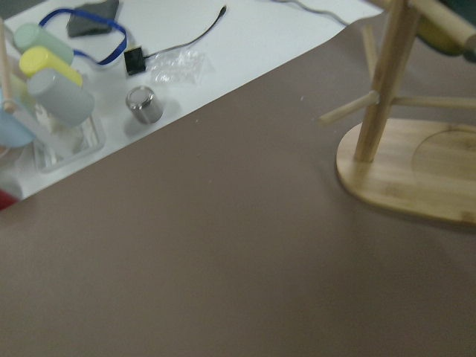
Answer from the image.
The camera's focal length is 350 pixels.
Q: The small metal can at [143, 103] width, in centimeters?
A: About 5.7 centimeters.
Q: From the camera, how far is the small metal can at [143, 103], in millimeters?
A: Looks like 664 millimeters.
